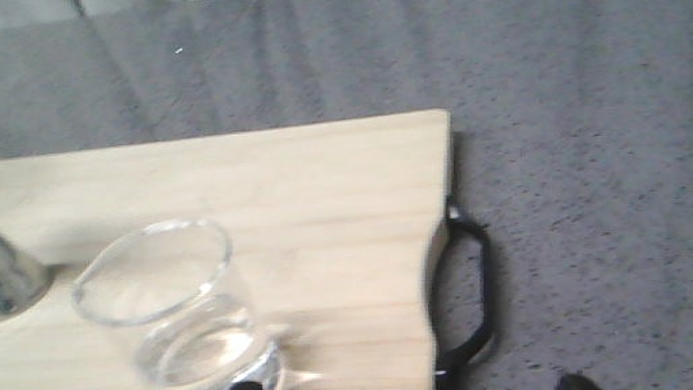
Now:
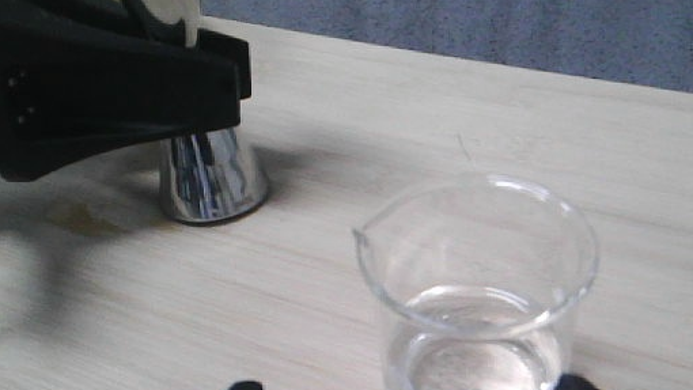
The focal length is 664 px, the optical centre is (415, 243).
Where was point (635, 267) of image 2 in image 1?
[335, 252]
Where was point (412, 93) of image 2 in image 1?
[162, 176]
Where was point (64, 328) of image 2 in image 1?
out of view
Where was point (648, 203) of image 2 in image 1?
[344, 205]
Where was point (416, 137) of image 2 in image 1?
[169, 210]
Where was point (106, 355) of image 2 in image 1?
out of view
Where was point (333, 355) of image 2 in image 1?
[121, 386]
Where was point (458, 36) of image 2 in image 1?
[204, 117]
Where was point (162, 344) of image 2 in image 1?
out of view
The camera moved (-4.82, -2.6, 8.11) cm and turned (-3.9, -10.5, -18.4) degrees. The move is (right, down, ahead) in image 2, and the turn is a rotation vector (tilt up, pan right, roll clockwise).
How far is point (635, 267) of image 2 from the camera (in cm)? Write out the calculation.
Match in image 1: (335, 252)
Lens distortion: small
With the camera's turn undone = (335, 252) rotated by (3.9, 10.5, 18.4) degrees = (464, 201)
Shift in x = 464 - 635 = -171 px
Pixels from centre = 464 - 415 = 49 px
Depth = (focal length · move right - pixels from centre · move ahead) / shift = (664 · (-4.82) - 49 · 8.11) / (-171) = (-3200.48 - 397.39) / (-171) = -3597.87 / (-171) = 21.0 cm
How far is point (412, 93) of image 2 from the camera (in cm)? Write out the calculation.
Match in image 1: (162, 176)
Lens distortion: small
With the camera's turn undone = (162, 176) rotated by (3.9, 10.5, 18.4) degrees = (329, 80)
Shift in x = 329 - 412 = -83 px
Pixels from centre = 329 - 415 = -86 px
Depth = (focal length · move right - pixels from centre · move ahead) / shift = (664 · (-4.82) - (-86) · 8.11) / (-83) = (-3200.48 - (-697.46)) / (-83) = -2503.02 / (-83) = 30.2 cm
